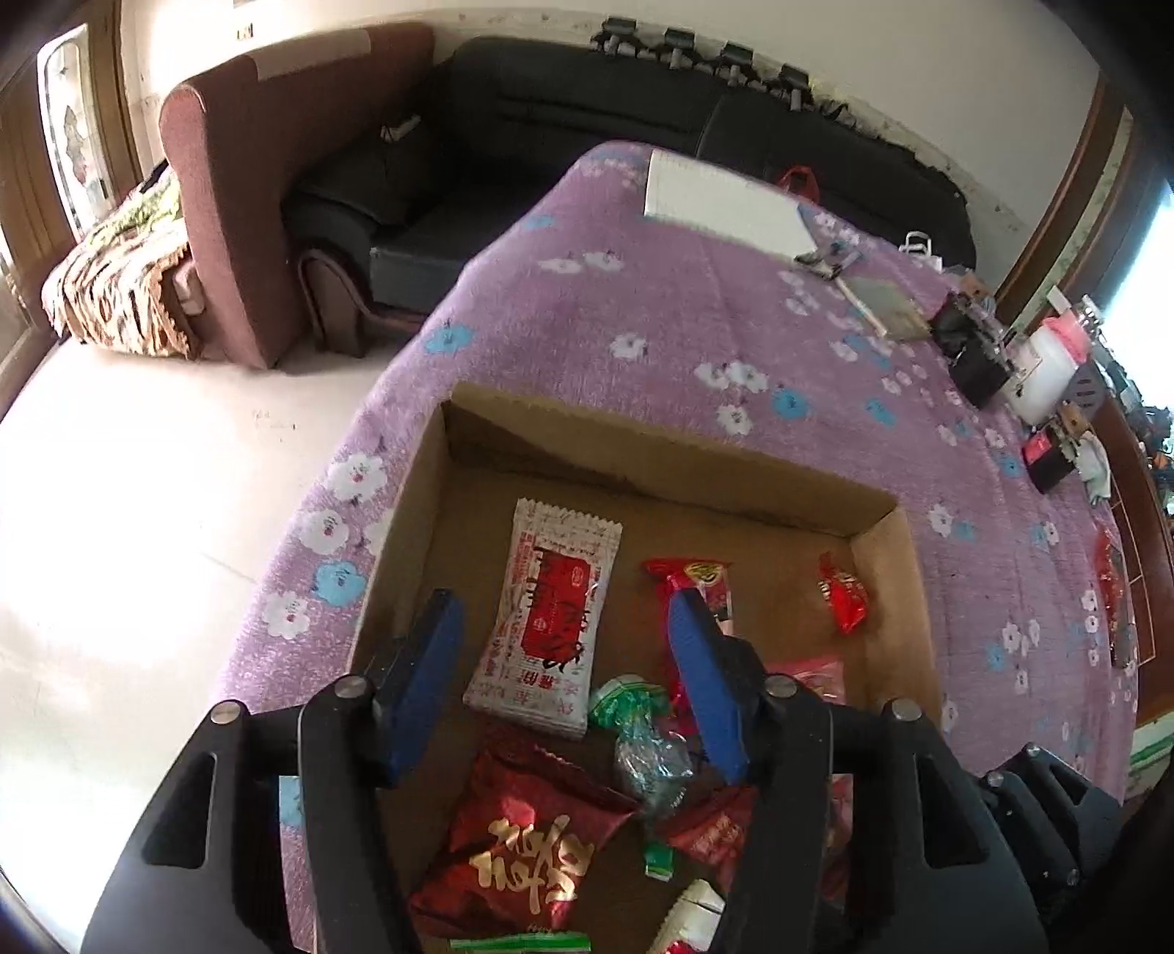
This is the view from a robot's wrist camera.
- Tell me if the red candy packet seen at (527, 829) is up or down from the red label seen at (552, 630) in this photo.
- Down
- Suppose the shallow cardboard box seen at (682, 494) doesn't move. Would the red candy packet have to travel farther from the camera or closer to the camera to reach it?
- Farther
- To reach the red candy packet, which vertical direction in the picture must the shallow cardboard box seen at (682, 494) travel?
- Down
